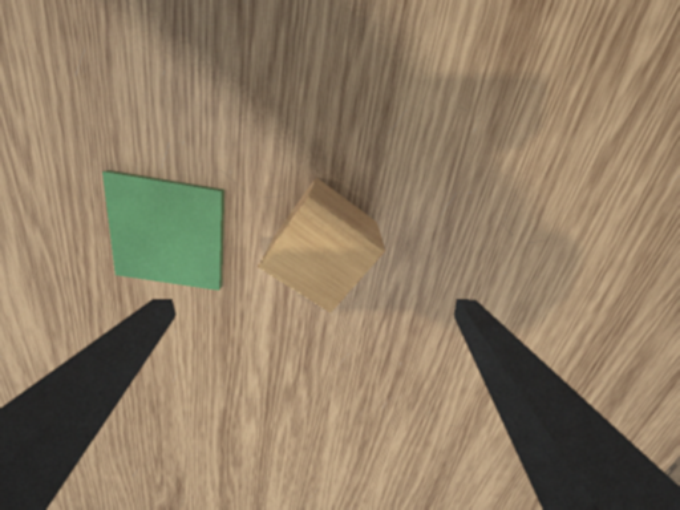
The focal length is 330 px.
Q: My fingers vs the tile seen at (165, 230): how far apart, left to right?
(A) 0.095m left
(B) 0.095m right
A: (A) 0.095m left
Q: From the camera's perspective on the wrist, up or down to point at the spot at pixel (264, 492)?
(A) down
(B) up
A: (A) down
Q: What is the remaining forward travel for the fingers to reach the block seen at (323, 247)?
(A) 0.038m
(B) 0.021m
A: (A) 0.038m
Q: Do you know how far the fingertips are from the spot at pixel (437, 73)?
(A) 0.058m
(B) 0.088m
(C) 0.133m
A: (C) 0.133m
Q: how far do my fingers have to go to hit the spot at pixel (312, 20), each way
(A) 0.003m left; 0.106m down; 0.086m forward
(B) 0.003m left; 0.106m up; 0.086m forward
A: (B) 0.003m left; 0.106m up; 0.086m forward
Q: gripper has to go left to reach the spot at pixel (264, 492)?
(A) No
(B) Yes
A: (B) Yes
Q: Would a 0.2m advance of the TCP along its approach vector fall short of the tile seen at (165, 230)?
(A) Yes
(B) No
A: (B) No
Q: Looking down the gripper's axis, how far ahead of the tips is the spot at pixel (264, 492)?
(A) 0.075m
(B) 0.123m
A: (A) 0.075m
